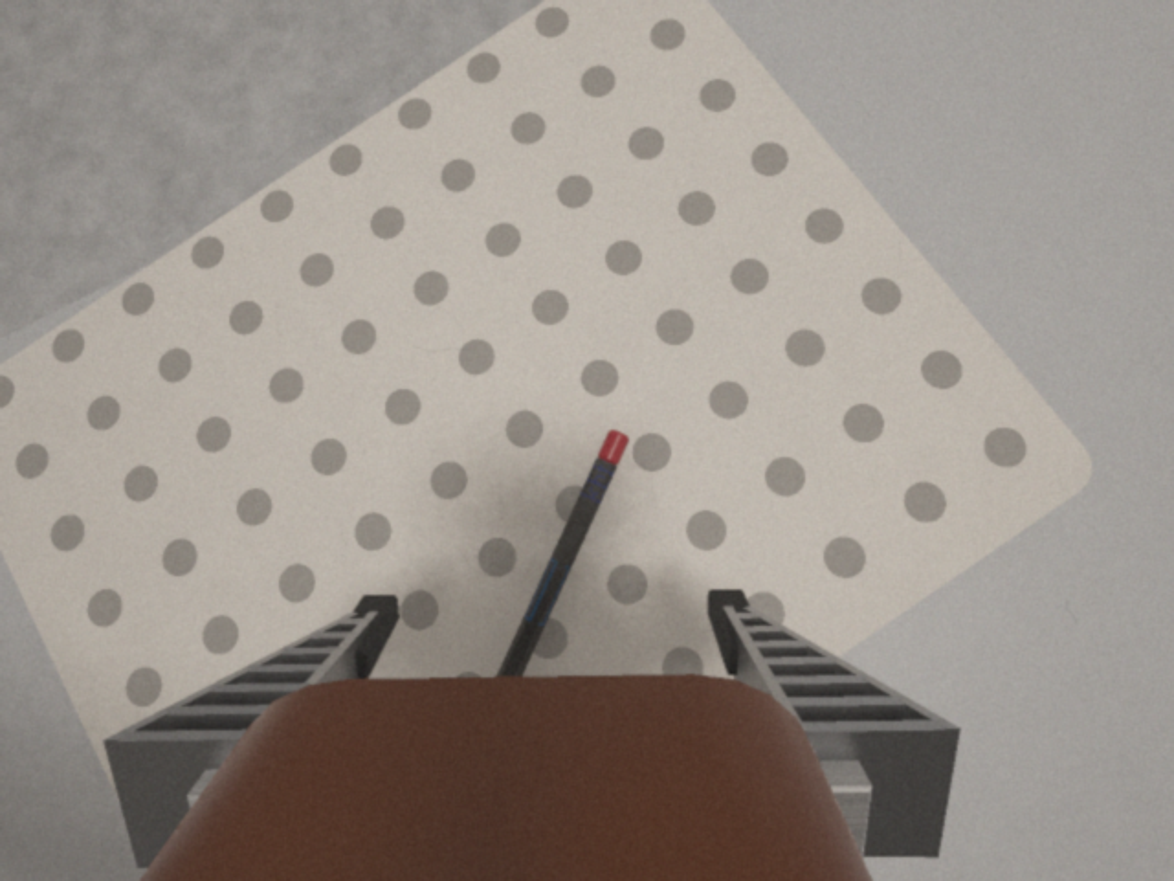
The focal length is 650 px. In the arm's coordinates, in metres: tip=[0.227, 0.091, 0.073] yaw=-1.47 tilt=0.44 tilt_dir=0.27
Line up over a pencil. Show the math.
Pencil: at (564, 555)
Going straight down, the gripper lands at: (584, 582)
Error right in the picture ≈ -0.007 m
Error up in the picture ≈ 0.011 m
Picture right, in the arm's axes = (cos(yaw), sin(yaw)) = (cos(-1.47), sin(-1.47)) = (0.101, -0.995)
Picture up, in the arm's axes = (-sin(yaw), cos(yaw)) = (0.995, 0.101)
Move = error right × picture right + error up × picture up = -0.007 × (0.101, -0.995) + 0.011 × (0.995, 0.101) = (0.010, 0.008) m
Goal = tip + move = (0.227, 0.091) + (0.010, 0.008) = (0.237, 0.099) m
Length of the move = √(0.010² + 0.008²) = 0.013 m
Lined up to begin with (within 0.02 m)? 0.013 < 0.02, so yes
